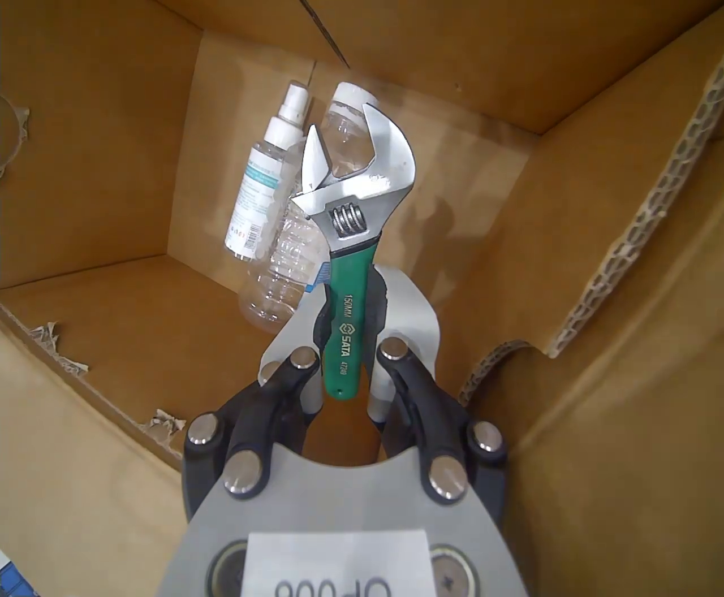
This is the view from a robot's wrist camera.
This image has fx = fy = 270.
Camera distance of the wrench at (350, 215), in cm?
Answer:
9.9
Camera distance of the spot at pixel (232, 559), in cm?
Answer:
4.5
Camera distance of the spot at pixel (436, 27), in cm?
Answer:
11.1
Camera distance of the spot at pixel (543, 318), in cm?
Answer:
7.6
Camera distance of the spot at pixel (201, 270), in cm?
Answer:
29.1
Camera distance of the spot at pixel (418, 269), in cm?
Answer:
22.3
